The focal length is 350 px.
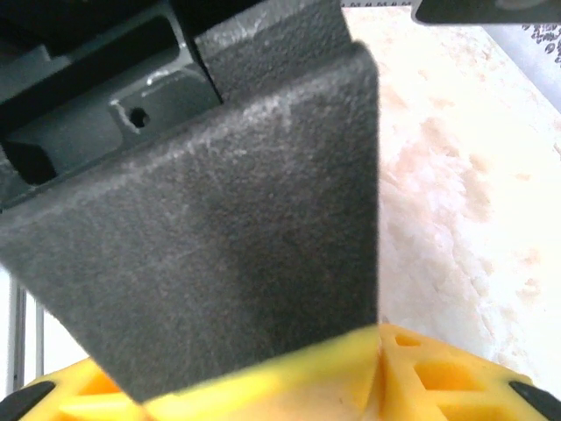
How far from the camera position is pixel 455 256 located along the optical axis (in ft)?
1.220

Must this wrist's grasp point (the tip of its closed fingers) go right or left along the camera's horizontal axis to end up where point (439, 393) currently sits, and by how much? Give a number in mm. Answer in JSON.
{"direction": "right", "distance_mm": 27}

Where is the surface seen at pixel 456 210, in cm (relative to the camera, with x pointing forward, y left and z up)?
(40.4, -20.7, 0.4)

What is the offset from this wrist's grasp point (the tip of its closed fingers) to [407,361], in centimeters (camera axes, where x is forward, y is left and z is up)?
(-2.3, -2.5, 0.5)

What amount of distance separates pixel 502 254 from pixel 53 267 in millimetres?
440

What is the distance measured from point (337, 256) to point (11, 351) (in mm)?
326

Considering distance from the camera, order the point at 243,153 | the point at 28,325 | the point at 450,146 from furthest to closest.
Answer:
1. the point at 450,146
2. the point at 28,325
3. the point at 243,153

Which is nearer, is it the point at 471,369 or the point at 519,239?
the point at 471,369

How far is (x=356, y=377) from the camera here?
0.206ft

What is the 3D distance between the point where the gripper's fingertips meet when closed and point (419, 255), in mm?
310

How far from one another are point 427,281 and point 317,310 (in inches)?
13.26

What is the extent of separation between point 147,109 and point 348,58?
0.090 ft

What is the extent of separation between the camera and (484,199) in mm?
419

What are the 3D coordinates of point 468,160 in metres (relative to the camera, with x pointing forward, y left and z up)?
(0.449, -0.246, 0.070)

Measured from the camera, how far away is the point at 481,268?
0.370 meters

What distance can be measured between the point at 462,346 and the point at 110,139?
36.3 centimetres

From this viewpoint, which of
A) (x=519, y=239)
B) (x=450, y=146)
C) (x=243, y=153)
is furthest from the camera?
(x=450, y=146)

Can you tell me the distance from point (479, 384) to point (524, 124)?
1.883 feet

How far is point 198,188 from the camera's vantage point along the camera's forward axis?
1.63 inches

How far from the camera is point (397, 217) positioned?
0.386 m

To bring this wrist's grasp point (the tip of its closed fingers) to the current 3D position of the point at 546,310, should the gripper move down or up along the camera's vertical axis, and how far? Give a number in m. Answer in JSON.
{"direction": "down", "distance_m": 0.065}

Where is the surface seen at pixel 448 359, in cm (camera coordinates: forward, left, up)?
(7.0, -3.5, -3.0)

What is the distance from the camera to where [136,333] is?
5.0 centimetres

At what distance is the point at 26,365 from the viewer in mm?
265

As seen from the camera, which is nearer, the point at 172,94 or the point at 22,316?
the point at 172,94

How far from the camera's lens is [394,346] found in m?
0.077
